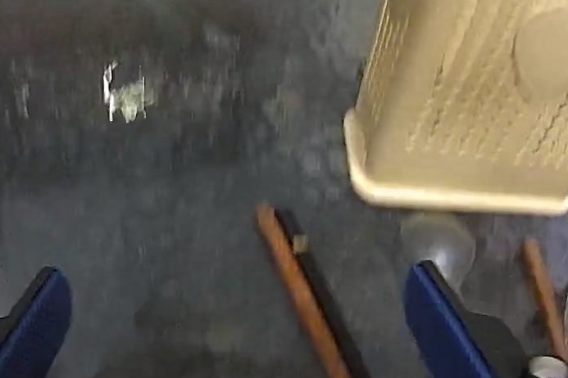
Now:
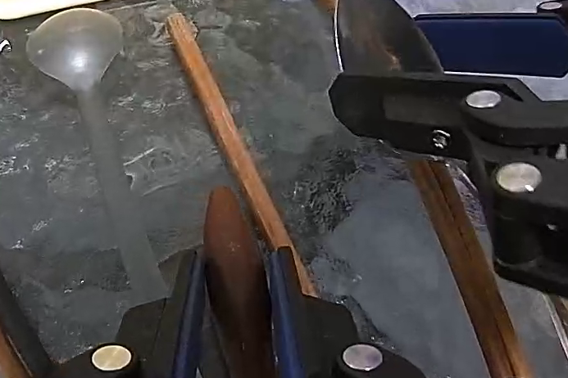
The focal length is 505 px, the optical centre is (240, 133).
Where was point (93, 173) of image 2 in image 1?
hidden
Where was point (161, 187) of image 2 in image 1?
hidden
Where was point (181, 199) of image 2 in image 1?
out of view
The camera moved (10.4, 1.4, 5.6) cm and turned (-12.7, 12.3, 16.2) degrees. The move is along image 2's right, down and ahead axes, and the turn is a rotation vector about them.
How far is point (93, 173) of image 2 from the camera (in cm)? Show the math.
Same point in image 1: hidden, so can't triangulate
Depth by eye ≈ 15.0 cm
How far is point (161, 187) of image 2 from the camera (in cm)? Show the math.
Same point in image 1: hidden, so can't triangulate
Depth by eye ≈ 15.0 cm
